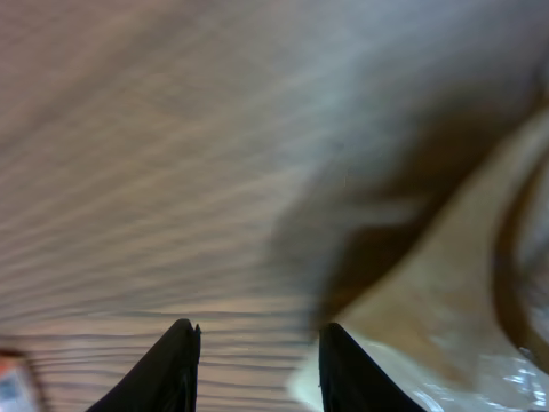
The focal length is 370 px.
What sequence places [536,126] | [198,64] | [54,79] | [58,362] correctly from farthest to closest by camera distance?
[58,362], [54,79], [198,64], [536,126]

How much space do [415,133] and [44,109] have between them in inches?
5.92

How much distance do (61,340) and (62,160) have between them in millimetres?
100

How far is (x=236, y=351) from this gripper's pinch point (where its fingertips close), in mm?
73

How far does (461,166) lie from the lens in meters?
0.11

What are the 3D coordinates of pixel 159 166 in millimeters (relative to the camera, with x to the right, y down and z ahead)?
(-46, -16, 147)

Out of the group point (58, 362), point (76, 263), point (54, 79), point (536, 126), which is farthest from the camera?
point (58, 362)

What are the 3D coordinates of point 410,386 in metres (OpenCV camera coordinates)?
(0.049, 0.065, 0.135)

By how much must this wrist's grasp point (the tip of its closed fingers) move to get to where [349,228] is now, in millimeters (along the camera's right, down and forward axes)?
(28, -27, 35)

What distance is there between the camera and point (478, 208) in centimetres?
11.5

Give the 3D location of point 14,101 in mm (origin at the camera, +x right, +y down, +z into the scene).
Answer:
(-116, -47, 161)

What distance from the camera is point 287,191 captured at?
0.13 meters

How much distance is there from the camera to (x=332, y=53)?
0.12m

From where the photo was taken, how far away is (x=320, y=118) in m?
0.12

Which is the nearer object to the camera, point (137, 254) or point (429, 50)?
point (429, 50)

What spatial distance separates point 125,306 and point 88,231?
39 mm

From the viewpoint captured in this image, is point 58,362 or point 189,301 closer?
point 189,301

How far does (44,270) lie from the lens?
0.606ft

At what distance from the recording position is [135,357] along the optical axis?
18.1 cm

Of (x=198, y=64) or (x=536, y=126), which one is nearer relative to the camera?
(x=536, y=126)

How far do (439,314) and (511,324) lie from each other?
0.069 ft

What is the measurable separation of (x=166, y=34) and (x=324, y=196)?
8.0cm

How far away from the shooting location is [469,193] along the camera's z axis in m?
0.12

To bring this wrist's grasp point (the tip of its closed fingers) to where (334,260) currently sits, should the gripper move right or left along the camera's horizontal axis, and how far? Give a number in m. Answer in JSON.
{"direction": "right", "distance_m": 0.024}

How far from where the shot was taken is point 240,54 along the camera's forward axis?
0.12 metres

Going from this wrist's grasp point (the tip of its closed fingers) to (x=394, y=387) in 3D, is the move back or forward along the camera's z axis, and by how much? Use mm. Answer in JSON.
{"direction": "back", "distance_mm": 32}

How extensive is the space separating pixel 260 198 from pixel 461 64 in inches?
3.01
